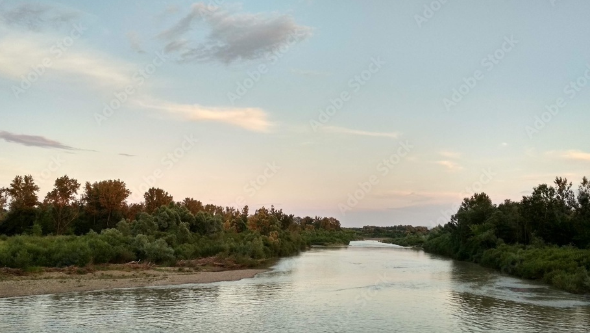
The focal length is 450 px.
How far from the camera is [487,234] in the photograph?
63736 mm

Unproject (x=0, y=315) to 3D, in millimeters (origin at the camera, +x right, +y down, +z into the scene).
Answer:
(-13854, 7019, 21391)

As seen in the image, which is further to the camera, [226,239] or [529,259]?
[226,239]

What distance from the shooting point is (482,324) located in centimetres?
2240

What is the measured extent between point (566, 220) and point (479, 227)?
18.5m

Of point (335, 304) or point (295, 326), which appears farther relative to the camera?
point (335, 304)

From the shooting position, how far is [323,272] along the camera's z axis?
159 ft

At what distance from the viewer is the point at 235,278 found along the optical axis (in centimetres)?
4160

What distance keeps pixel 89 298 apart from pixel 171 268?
18931mm

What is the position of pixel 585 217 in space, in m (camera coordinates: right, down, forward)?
(32.86, 5.77, 50.21)

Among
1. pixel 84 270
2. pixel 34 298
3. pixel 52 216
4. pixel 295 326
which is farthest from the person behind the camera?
pixel 52 216

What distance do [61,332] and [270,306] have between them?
1120cm

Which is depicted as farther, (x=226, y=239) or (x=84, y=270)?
(x=226, y=239)

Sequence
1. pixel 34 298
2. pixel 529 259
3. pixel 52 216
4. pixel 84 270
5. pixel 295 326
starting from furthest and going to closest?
pixel 52 216, pixel 529 259, pixel 84 270, pixel 34 298, pixel 295 326

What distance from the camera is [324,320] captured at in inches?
896

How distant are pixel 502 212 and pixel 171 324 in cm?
6136

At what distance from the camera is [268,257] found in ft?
240

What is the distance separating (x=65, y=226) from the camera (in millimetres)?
63258

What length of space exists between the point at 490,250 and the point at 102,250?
47860 millimetres

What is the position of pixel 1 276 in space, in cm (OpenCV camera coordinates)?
(-2068, 775, 3198)

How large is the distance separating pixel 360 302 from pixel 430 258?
55.2m

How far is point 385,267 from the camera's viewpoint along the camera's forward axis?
2234 inches

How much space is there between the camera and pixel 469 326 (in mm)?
22082
